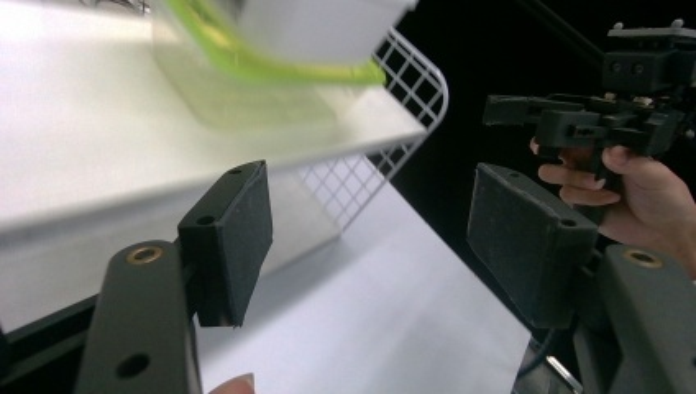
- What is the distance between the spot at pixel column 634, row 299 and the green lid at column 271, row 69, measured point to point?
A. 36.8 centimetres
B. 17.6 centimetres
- B
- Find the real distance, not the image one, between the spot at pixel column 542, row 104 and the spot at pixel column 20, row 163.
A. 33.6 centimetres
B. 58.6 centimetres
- A
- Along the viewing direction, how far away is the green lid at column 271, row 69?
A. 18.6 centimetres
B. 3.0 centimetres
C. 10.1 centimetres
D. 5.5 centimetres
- A
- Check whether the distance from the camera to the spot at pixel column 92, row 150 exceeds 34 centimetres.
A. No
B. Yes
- A
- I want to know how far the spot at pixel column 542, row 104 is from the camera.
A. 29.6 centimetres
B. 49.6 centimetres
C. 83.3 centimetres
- A
